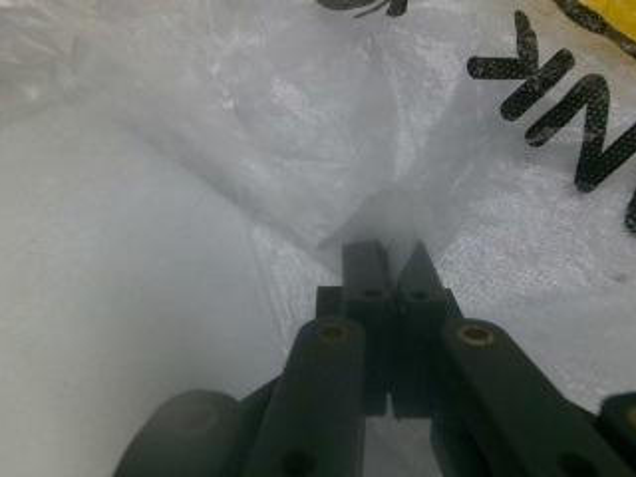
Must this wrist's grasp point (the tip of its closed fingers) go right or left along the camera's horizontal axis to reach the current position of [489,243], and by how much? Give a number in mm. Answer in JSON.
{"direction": "right", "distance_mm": 23}

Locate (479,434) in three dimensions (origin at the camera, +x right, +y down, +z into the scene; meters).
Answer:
(0.020, 0.025, 0.053)

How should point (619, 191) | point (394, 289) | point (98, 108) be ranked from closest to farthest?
point (394, 289)
point (619, 191)
point (98, 108)

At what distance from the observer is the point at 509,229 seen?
0.305 feet

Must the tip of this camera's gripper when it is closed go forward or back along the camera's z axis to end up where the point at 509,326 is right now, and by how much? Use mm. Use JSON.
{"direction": "back", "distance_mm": 24}

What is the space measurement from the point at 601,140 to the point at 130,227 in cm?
13.3

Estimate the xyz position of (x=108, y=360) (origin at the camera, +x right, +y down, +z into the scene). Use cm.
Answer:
(-5.5, 3.2, 11.7)

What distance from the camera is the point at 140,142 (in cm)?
12.1

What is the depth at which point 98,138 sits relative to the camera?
0.137m

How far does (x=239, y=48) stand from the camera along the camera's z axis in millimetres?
130

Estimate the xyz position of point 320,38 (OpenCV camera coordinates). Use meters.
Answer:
(0.001, -0.058, 0.126)

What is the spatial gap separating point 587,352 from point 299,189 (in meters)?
0.072

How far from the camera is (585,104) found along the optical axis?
0.371 feet

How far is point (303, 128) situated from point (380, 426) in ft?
0.243

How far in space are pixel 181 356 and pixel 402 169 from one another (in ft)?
0.240

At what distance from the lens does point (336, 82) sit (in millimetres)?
118

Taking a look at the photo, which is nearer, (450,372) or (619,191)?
(450,372)

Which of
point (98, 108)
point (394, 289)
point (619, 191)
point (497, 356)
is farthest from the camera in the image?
point (98, 108)

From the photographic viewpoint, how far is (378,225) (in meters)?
0.099

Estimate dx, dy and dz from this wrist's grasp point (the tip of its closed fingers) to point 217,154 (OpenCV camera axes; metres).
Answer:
(-0.041, -0.028, 0.003)

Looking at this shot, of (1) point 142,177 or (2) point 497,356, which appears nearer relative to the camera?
(2) point 497,356

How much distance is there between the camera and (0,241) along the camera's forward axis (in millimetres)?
135

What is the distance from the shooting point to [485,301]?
0.091 metres

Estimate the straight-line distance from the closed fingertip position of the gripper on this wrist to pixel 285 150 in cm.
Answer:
3.7

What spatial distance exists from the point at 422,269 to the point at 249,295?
0.127 ft

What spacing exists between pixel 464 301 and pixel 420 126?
4.4 cm

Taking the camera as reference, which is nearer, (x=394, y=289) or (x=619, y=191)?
(x=394, y=289)
